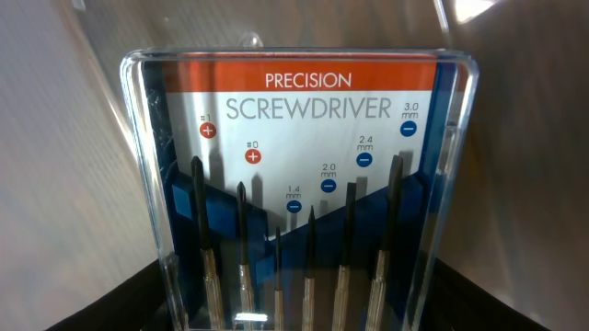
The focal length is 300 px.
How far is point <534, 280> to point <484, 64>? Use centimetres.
10.6 centimetres.
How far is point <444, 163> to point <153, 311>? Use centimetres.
8.1 centimetres.
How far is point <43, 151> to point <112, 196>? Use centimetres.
4.7 centimetres.
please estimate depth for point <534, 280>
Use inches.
5.6 inches.
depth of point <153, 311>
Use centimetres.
7.4 centimetres.
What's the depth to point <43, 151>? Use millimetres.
168 millimetres.
